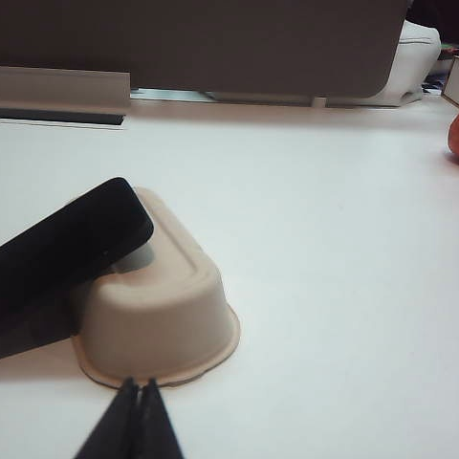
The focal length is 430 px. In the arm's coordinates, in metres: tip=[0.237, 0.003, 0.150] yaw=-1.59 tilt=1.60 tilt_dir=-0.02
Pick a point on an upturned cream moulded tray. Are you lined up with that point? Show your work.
Upturned cream moulded tray: at (157, 305)
Where the gripper would land if it went straight down: below the image
Error right in the image ≈ -0.006 m
Error up in the image ≈ 0.135 m
Image right, in the arm's axes = (cos(yaw), sin(yaw)) = (cos(-1.59), sin(-1.59)) = (-0.019, -1.000)
Image up, in the arm's axes = (-sin(yaw), cos(yaw)) = (1.000, -0.019)
Move = error right * image right + error up * image up = -0.006 * (-0.019, -1.000) + 0.135 * (1.000, -0.019) = (0.135, 0.003) m
Target = tip + move = (0.237, 0.003) + (0.135, 0.003) = (0.372, 0.006) m
Distance to move = sqrt(0.135^2 + 0.003^2) = 0.135 m
Lined up (within 0.02 m)? 0.135 >= 0.02, so no
